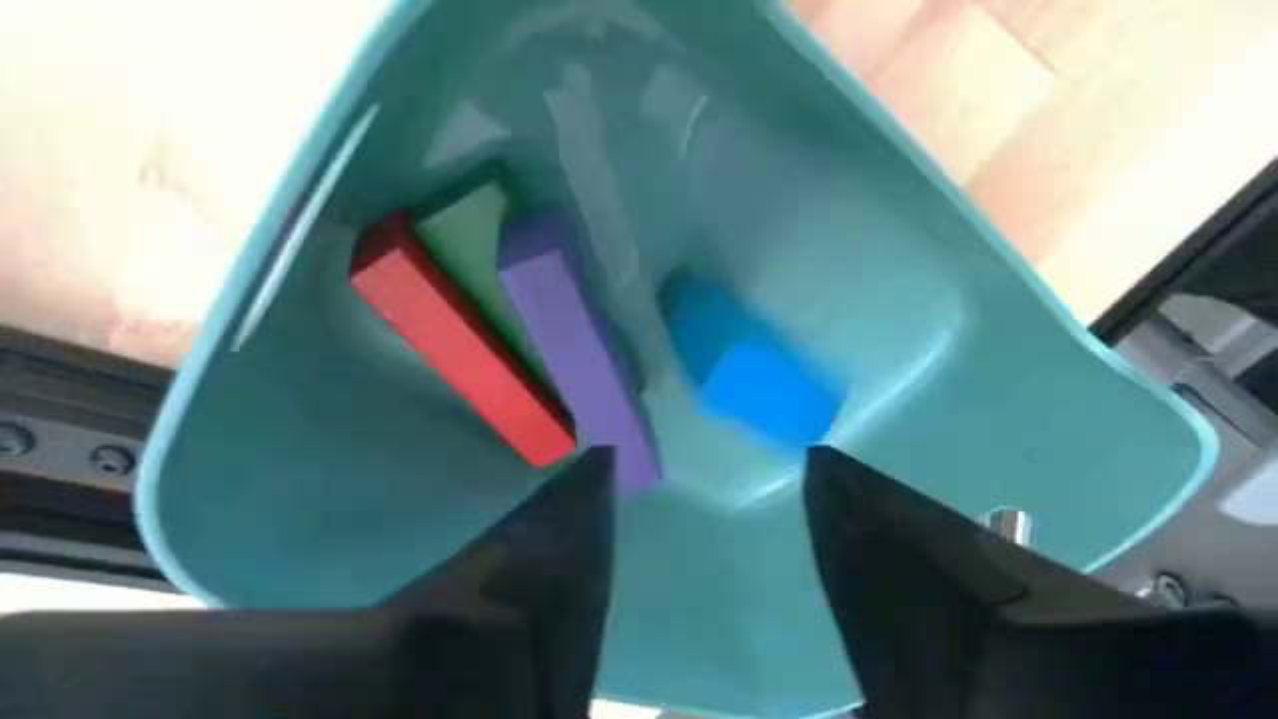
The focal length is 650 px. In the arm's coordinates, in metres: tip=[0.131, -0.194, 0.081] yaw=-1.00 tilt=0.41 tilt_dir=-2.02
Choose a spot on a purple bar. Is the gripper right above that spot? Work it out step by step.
Purple bar: pixel (580, 342)
Spot straight below the gripper: (610, 235)
Error right in the picture ~ -0.014 m
Error up in the picture ~ -0.010 m
Picture right, in the arm's axes = (cos(yaw), sin(yaw)) = (cos(-1.00), sin(-1.00)) = (0.540, -0.841)
Picture up, in the arm's axes = (-sin(yaw), cos(yaw)) = (0.841, 0.540)
Move = error right * picture right + error up * picture up = -0.014 * (0.540, -0.841) + (-0.010) * (0.841, 0.540) = (-0.016, 0.006) m
Target = tip + move = (0.131, -0.194) + (-0.016, 0.006) = (0.115, -0.188) m
Length of the move = sqrt((-0.016)**2 + 0.006**2) = 0.017 m
Lined up (within 0.02 m)? 0.017 < 0.02, so yes
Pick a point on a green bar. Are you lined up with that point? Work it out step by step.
Green bar: pixel (476, 228)
Spot straight below the gripper: (610, 235)
Error right in the picture ~ -0.034 m
Error up in the picture ~ 0.011 m
Picture right, in the arm's axes = (cos(yaw), sin(yaw)) = (cos(-1.00), sin(-1.00)) = (0.540, -0.841)
Picture up, in the arm's axes = (-sin(yaw), cos(yaw)) = (0.841, 0.540)
Move = error right * picture right + error up * picture up = -0.034 * (0.540, -0.841) + 0.011 * (0.841, 0.540) = (-0.009, 0.035) m
Target = tip + move = (0.131, -0.194) + (-0.009, 0.035) = (0.122, -0.159) m
Length of the move = sqrt((-0.009)**2 + 0.035**2) = 0.036 m
Lined up (within 0.02 m)? 0.036 >= 0.02, so no
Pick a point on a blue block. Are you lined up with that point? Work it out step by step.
Blue block: pixel (749, 370)
Spot straight below the gripper: (610, 235)
Error right in the picture ~ 0.037 m
Error up in the picture ~ -0.039 m
Picture right, in the arm's axes = (cos(yaw), sin(yaw)) = (cos(-1.00), sin(-1.00)) = (0.540, -0.841)
Picture up, in the arm's axes = (-sin(yaw), cos(yaw)) = (0.841, 0.540)
Move = error right * picture right + error up * picture up = 0.037 * (0.540, -0.841) + (-0.039) * (0.841, 0.540) = (-0.013, -0.052) m
Target = tip + move = (0.131, -0.194) + (-0.013, -0.052) = (0.118, -0.246) m
Length of the move = sqrt((-0.013)**2 + (-0.052)**2) = 0.054 m
Lined up (within 0.02 m)? 0.054 >= 0.02, so no
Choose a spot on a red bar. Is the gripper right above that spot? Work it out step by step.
Red bar: pixel (460, 342)
Spot straight below the gripper: (610, 235)
Error right in the picture ~ -0.042 m
Error up in the picture ~ -0.012 m
Picture right, in the arm's axes = (cos(yaw), sin(yaw)) = (cos(-1.00), sin(-1.00)) = (0.540, -0.841)
Picture up, in the arm's axes = (-sin(yaw), cos(yaw)) = (0.841, 0.540)
Move = error right * picture right + error up * picture up = -0.042 * (0.540, -0.841) + (-0.012) * (0.841, 0.540) = (-0.033, 0.029) m
Target = tip + move = (0.131, -0.194) + (-0.033, 0.029) = (0.098, -0.165) m
Length of the move = sqrt((-0.033)**2 + 0.029**2) = 0.044 m
Lined up (within 0.02 m)? 0.044 >= 0.02, so no
